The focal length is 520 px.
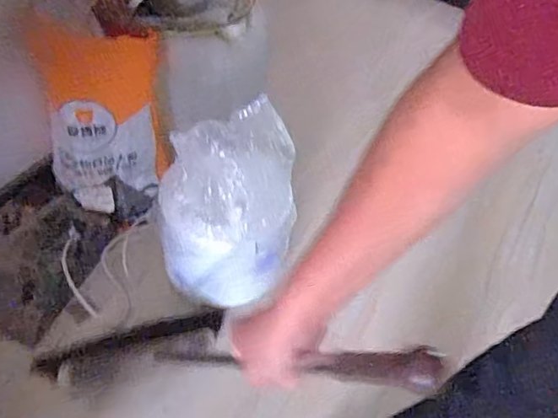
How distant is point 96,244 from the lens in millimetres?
1158

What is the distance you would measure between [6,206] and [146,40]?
45.5 centimetres

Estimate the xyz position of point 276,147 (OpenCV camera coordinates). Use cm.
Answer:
(-0.5, -11.2, 95.3)

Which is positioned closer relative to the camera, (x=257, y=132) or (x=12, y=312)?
(x=257, y=132)

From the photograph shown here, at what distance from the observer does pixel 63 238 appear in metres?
1.134

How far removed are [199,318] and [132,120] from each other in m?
0.428

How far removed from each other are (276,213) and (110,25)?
0.461 m

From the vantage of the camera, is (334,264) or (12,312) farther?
(12,312)

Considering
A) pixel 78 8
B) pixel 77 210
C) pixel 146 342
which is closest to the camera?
pixel 78 8

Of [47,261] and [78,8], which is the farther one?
[47,261]

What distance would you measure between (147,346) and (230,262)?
24.2 centimetres

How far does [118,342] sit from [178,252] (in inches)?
8.60

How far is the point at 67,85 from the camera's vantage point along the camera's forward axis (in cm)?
97.7

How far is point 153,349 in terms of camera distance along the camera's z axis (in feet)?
3.392

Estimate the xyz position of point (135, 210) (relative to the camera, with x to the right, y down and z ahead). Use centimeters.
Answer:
(-32.7, 0.3, 119.0)

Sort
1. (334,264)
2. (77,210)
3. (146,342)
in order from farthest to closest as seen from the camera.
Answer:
1. (77,210)
2. (146,342)
3. (334,264)

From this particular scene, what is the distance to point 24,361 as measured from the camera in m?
1.005

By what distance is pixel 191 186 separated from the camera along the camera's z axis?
897 mm

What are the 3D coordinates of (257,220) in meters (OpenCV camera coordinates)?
(-0.038, 0.021, 0.939)

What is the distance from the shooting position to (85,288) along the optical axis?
44.21 inches

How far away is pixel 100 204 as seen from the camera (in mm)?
1153

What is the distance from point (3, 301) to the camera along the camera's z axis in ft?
3.438

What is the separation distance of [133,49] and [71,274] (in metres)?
0.490
